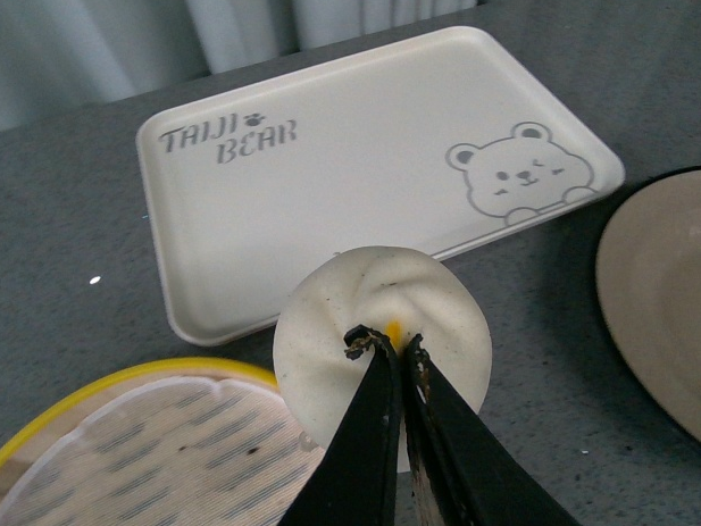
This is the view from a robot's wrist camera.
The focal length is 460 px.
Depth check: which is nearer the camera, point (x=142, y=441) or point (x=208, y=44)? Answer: point (x=142, y=441)
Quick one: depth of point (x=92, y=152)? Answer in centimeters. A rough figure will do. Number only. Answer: 44
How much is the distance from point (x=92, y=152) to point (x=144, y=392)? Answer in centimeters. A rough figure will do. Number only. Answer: 29
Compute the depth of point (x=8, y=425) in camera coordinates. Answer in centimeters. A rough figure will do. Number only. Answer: 29
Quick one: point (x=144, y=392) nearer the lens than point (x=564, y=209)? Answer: Yep
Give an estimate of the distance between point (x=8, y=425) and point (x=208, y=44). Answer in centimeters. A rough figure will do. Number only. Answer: 39
